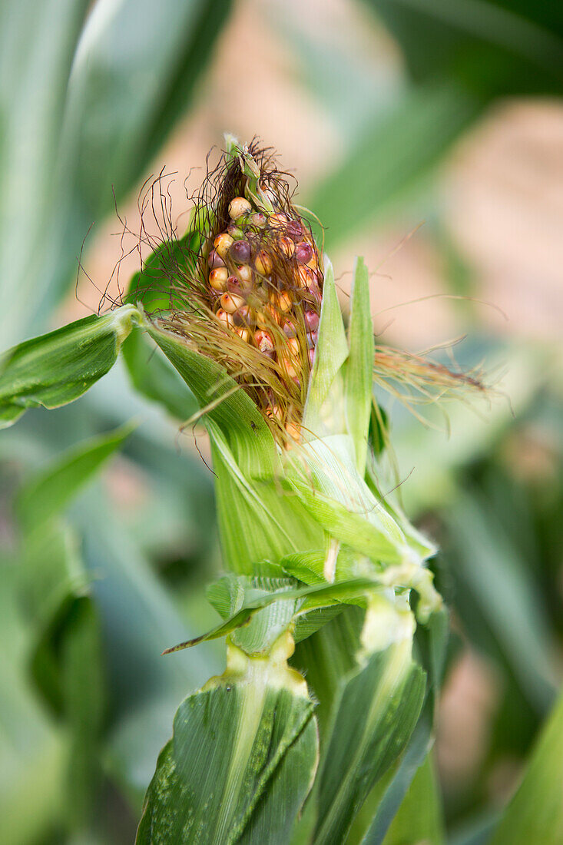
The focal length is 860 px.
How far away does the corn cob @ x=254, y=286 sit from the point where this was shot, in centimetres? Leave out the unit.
30.1
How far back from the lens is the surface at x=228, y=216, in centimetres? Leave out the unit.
30.6
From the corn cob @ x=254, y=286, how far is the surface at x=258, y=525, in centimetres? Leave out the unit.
8.4
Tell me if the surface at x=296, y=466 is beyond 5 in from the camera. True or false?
true
